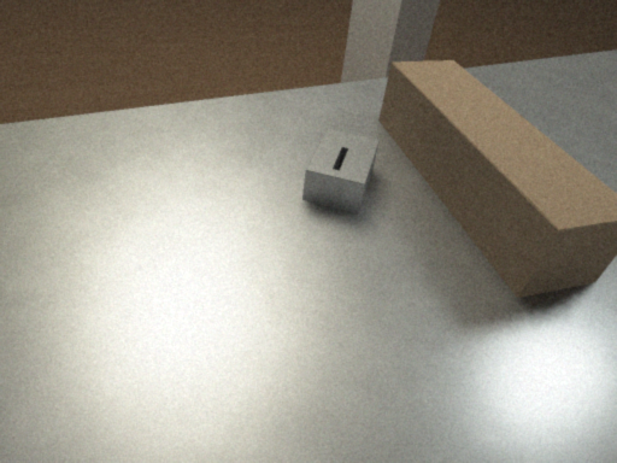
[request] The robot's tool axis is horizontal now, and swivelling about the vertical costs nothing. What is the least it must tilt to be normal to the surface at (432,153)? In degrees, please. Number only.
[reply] 0
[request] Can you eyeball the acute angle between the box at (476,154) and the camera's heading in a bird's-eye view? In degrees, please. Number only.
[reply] 22
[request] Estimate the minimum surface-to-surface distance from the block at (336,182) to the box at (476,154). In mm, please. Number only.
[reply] 42
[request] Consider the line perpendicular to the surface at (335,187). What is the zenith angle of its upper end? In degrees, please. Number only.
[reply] 90
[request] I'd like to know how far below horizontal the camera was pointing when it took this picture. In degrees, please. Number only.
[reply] 42
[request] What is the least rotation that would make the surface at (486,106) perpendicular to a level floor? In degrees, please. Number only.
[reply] 90
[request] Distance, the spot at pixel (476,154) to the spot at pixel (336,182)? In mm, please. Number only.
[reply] 110
